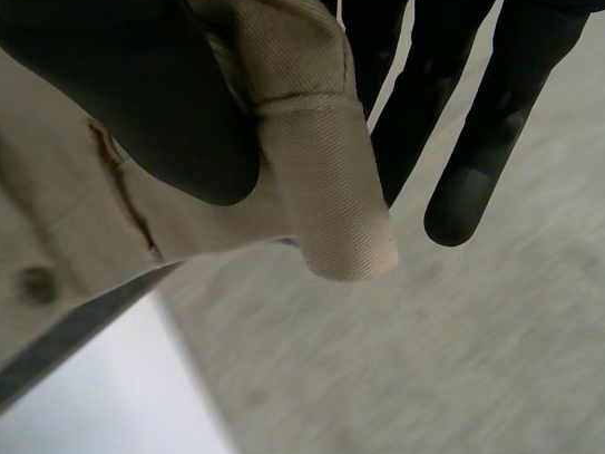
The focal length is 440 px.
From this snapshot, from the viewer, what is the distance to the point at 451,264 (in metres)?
0.61

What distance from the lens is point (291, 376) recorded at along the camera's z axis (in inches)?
25.78

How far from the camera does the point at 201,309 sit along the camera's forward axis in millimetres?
721

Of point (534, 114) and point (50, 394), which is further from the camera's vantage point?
point (534, 114)

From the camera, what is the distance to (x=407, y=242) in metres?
0.64

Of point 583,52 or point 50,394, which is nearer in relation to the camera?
point 50,394

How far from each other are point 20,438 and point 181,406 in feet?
0.79

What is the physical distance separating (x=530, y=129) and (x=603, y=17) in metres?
0.19

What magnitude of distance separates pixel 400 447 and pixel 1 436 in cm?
46.1

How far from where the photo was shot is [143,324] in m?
0.68

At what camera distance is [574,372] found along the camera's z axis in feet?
1.77

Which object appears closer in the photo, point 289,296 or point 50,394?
point 50,394

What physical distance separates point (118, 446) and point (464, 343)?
1.455 feet

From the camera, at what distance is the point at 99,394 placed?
0.52 meters

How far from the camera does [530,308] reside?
0.57 m

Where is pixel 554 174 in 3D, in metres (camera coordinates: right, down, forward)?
(0.344, -0.071, 0.587)

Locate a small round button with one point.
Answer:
(38, 285)

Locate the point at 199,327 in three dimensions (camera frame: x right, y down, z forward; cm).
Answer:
(-16.6, 16.3, 71.5)
